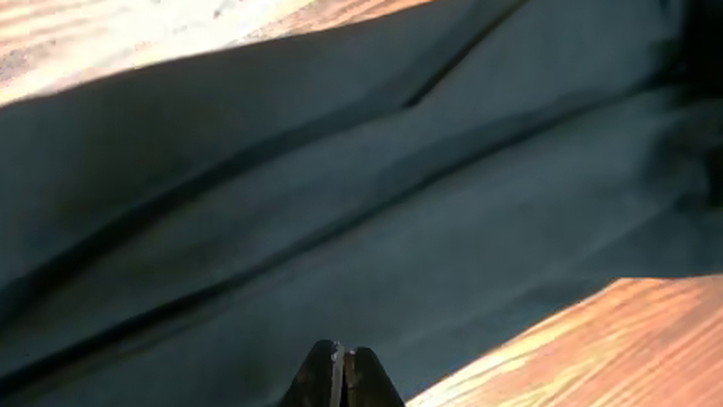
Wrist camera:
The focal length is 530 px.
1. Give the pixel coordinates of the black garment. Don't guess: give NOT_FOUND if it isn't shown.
(x=310, y=164)
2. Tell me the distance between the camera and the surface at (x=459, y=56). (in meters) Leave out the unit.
0.205
